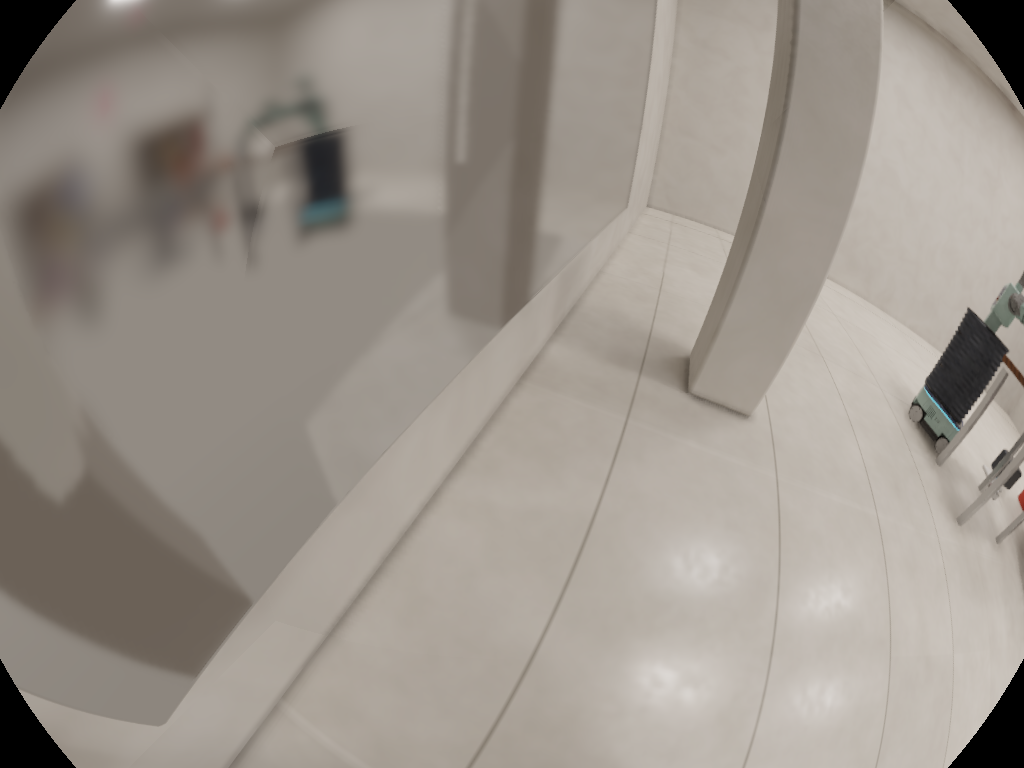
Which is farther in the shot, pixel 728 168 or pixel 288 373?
pixel 728 168

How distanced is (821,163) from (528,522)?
4.264ft

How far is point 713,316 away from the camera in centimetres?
113.8

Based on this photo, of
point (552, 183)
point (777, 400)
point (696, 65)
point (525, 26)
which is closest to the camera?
point (525, 26)

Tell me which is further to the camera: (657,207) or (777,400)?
(657,207)

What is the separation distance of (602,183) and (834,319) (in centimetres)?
319.6

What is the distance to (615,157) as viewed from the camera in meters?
0.58

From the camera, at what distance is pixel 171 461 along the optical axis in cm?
8.5

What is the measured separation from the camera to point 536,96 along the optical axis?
0.755 feet

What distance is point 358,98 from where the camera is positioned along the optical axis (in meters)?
0.10

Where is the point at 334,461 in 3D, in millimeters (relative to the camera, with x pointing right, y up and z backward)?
(-103, -45, -182)

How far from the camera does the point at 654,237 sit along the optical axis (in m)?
2.90

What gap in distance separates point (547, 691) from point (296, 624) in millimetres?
506

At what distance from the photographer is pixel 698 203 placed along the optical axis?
377.4cm

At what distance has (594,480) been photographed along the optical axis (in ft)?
3.06

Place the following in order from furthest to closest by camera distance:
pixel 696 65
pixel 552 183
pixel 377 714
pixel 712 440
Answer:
pixel 696 65 → pixel 712 440 → pixel 377 714 → pixel 552 183

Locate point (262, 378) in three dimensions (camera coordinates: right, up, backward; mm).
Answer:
(-105, 2, -121)

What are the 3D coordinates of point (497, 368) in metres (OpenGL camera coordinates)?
(-0.041, 0.044, -0.994)

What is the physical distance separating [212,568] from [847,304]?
487.4cm

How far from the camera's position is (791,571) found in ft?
2.24

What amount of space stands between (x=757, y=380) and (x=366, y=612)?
1.39 metres

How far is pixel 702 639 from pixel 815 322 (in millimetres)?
2656

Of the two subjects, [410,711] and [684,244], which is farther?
[684,244]
